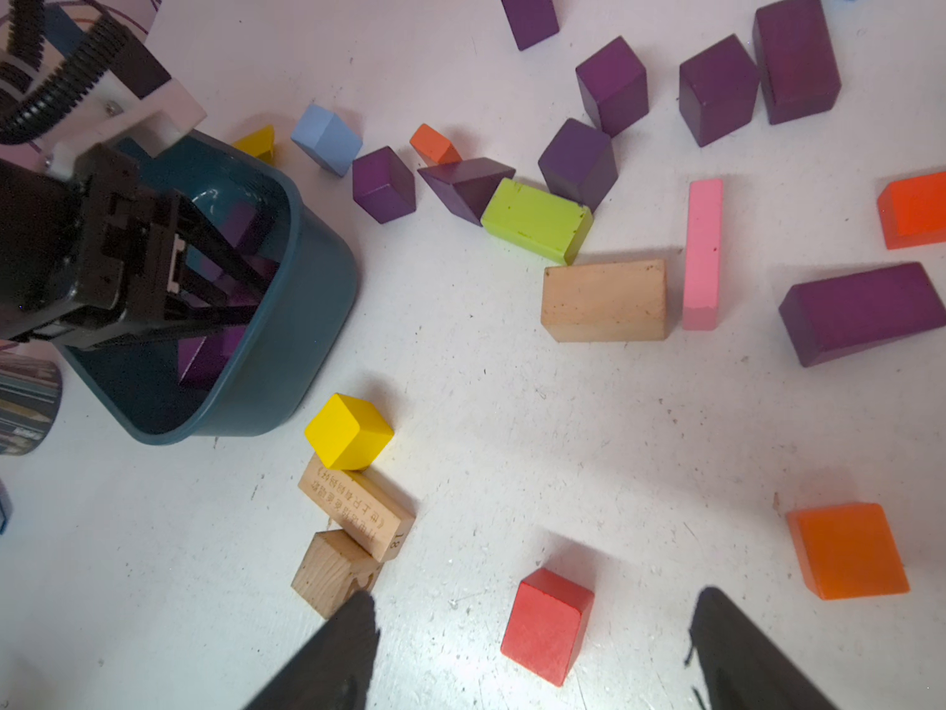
- Which direction, as seen by the camera, would carry the red block at (x=551, y=607) away from the light blue block at (x=326, y=139) rather than toward it: right or left?
- Right.
- Which of the red block at (x=551, y=607) or the light blue block at (x=326, y=139) has the larger y coordinate if y increases upward in the image?
- The light blue block.
- To shift the view from the light blue block at (x=326, y=139) toward the red block at (x=551, y=607), should the camera pan left or right?
- Right.
- Would pulling the teal storage bin at (x=264, y=381) to the left bring it closer to the centre of the photo?
- No.
- Does the red block at (x=551, y=607) fail to be farther from the lens than the light blue block at (x=326, y=139)?
- Yes.
